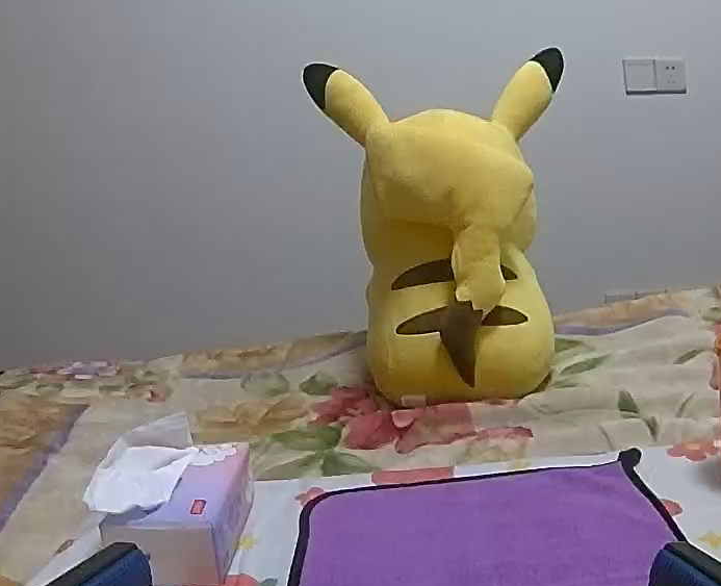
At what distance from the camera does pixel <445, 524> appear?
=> 22.1 in
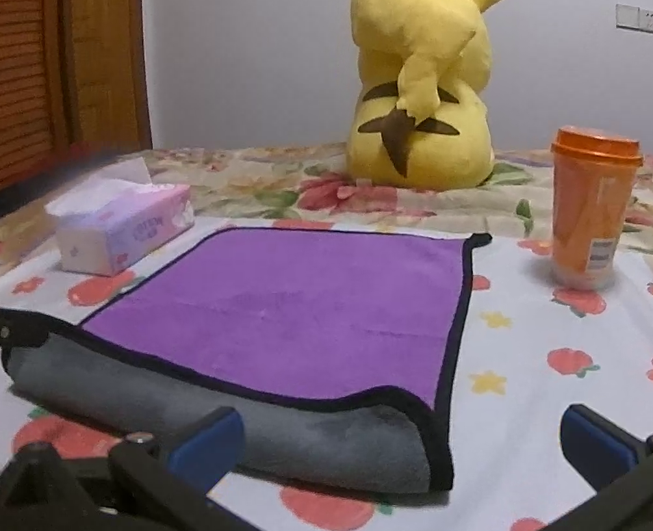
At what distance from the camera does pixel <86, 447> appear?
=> 8.5 in
